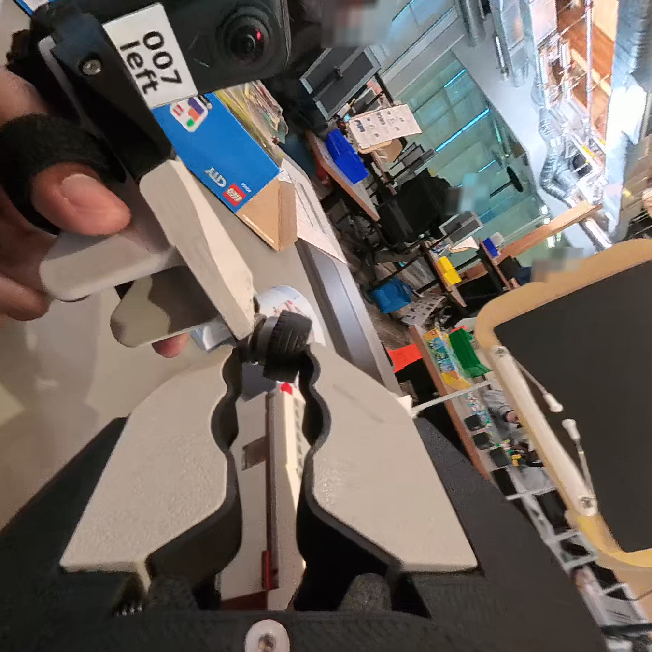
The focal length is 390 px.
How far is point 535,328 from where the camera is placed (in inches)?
21.33

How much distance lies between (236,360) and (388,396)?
0.158 feet

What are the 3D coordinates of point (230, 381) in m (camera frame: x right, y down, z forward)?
(-0.028, 0.016, 0.107)

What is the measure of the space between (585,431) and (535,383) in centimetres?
7.3

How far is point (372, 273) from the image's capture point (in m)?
4.878

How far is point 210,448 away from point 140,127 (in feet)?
0.323

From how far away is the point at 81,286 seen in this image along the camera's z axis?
116mm

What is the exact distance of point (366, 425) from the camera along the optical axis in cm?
9.2

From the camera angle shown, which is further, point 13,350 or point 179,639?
point 13,350

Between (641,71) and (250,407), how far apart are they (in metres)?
4.566

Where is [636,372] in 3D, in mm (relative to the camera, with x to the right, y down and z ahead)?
(348, 61, 493)

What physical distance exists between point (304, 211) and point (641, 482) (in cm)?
59.3

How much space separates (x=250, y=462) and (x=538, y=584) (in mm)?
175

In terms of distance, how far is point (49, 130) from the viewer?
0.115 meters

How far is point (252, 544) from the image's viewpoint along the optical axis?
17.8 centimetres

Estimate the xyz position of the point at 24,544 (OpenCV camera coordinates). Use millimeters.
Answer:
(-51, 37, 55)

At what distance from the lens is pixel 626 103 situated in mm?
4027

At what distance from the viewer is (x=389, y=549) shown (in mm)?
63

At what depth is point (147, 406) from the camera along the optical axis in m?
0.091
